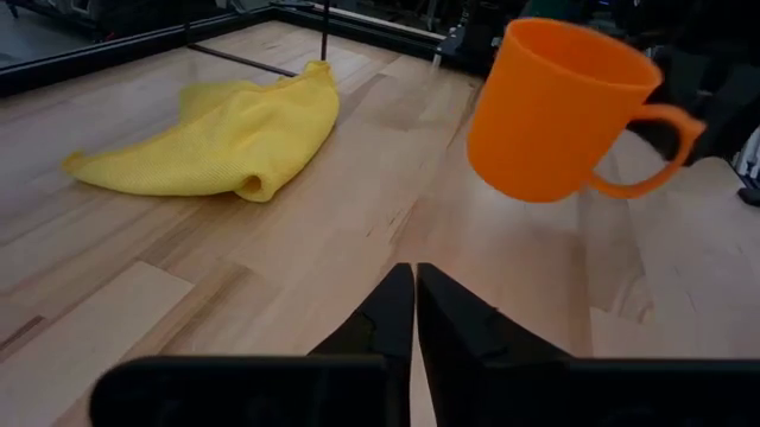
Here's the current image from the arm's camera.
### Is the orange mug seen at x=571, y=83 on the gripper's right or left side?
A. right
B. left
A

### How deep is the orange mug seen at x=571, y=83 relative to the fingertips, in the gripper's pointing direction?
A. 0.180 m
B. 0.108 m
B

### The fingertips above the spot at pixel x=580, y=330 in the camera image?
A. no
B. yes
B

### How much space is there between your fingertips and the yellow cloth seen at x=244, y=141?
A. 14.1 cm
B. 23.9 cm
B

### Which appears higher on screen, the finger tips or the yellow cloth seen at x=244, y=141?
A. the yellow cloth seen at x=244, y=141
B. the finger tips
A

